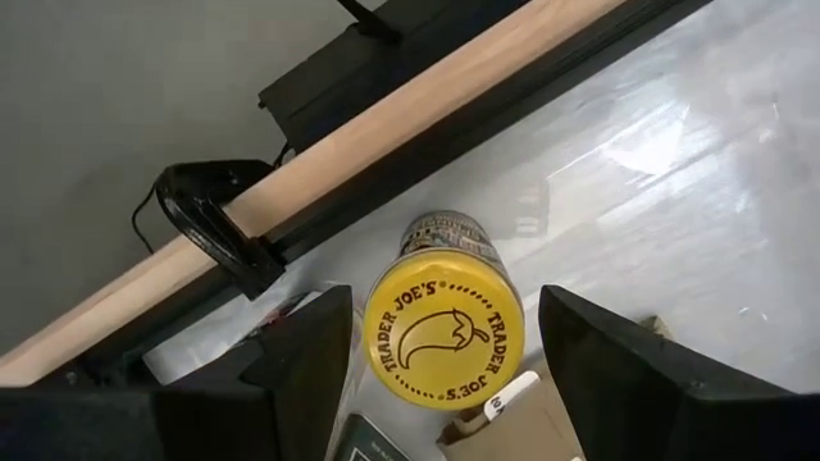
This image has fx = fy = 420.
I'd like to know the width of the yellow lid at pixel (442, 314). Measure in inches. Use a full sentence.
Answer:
A grasp on the yellow lid at pixel (442, 314) requires a jaw opening of about 1.8 inches.
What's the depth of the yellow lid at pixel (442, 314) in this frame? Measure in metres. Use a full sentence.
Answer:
The estimated depth of the yellow lid at pixel (442, 314) from the camera is 0.117 metres.
